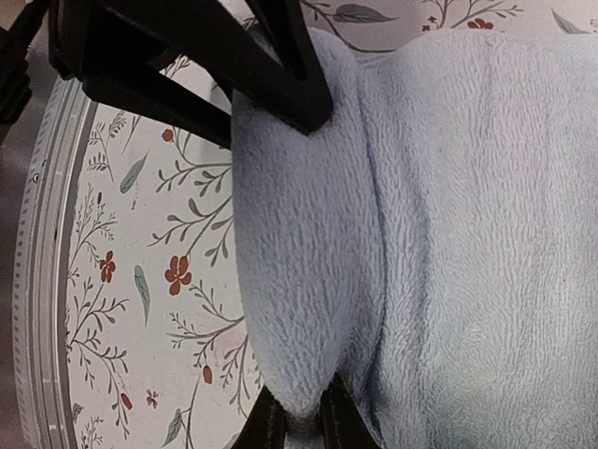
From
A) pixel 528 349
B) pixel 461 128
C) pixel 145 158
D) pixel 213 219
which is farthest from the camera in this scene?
pixel 145 158

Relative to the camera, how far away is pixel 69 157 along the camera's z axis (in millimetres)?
217

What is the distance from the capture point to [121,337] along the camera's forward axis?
15.2 centimetres

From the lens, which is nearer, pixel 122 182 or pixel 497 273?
pixel 497 273

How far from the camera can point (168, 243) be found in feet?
0.48

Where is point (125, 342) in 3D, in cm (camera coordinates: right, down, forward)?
(-9.6, 6.6, 14.9)

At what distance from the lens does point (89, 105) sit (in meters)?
0.22

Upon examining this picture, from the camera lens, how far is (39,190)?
23.5 centimetres

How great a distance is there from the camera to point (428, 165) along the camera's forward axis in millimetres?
98

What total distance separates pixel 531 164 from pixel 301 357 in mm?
90

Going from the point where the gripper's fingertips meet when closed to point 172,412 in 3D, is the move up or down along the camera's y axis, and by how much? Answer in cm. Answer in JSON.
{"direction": "down", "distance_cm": 4.1}

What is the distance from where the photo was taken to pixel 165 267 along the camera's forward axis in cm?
14.5

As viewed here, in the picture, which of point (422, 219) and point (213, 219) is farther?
point (213, 219)

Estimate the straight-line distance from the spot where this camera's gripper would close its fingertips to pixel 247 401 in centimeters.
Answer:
3.8

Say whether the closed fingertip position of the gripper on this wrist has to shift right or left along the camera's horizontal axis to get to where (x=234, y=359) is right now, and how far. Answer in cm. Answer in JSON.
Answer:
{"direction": "left", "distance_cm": 2.8}

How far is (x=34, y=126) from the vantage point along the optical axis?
28.7 cm

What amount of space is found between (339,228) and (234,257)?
0.192 ft

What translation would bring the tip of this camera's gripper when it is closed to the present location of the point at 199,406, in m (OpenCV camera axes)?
(-0.047, 0.031, 0.030)

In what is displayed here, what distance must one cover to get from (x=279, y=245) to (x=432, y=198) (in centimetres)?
5.0

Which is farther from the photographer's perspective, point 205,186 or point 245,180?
point 205,186

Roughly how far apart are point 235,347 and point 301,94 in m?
0.10

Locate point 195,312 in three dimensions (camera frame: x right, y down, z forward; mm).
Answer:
(-47, 40, 133)

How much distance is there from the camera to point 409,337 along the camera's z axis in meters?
0.09

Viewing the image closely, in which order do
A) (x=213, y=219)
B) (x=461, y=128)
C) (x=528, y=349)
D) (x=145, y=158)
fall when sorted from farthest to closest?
(x=145, y=158), (x=213, y=219), (x=461, y=128), (x=528, y=349)

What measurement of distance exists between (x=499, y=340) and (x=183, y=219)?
0.14 meters

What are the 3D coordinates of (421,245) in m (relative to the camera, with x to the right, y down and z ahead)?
(0.037, 0.007, 0.093)

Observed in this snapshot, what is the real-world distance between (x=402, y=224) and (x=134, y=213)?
0.467ft
